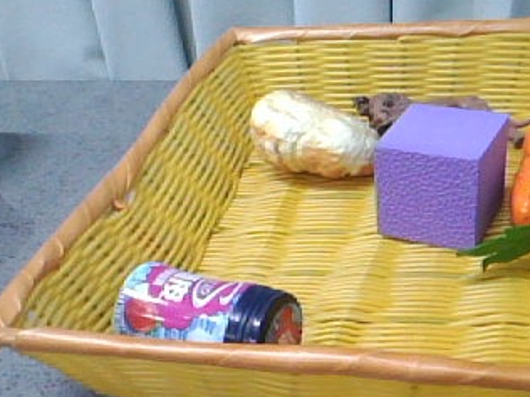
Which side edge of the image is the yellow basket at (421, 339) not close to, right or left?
Left
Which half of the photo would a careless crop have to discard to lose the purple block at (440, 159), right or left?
Right
